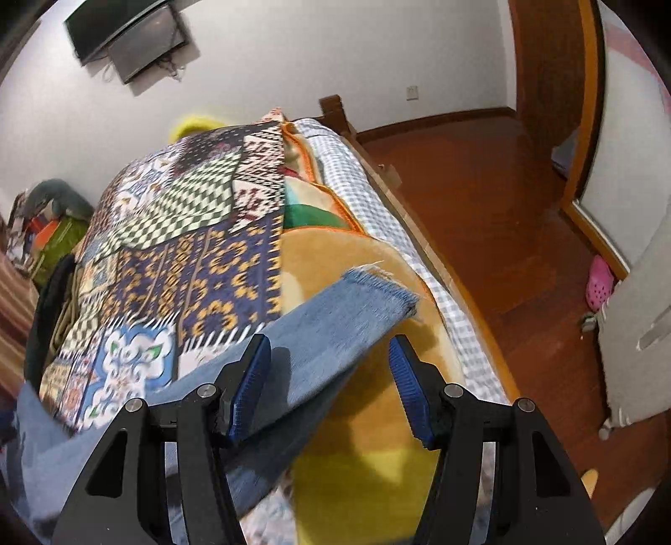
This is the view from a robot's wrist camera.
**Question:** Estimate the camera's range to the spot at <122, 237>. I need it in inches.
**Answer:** 12.2

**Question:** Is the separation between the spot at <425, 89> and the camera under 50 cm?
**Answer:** Nope

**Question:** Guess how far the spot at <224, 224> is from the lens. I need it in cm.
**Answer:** 28.0

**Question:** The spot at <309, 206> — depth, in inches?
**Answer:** 10.9

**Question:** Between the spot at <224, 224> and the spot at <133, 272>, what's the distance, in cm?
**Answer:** 14.1

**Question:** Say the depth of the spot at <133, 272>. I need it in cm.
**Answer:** 26.3

